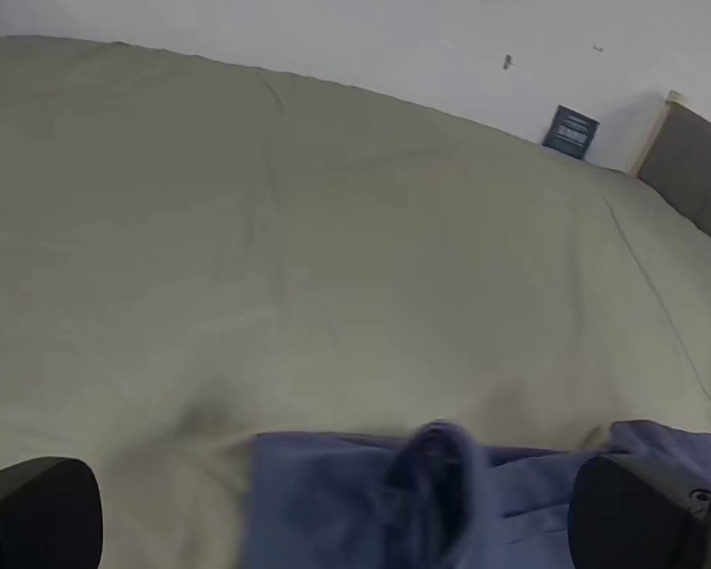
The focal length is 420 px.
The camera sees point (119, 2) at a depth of 828 mm.
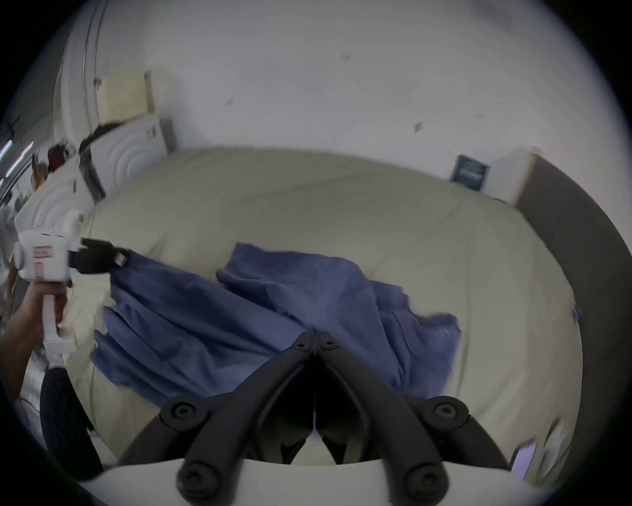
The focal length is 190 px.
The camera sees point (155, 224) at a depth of 376 mm.
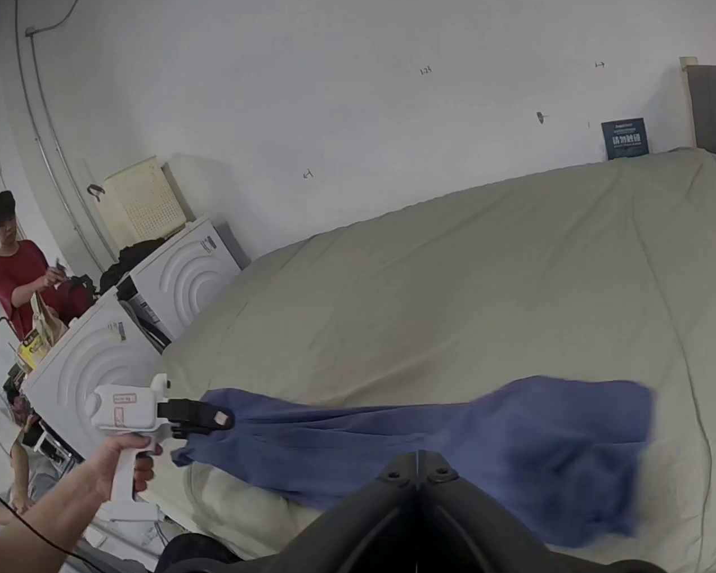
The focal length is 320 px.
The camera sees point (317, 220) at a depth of 1521 mm.
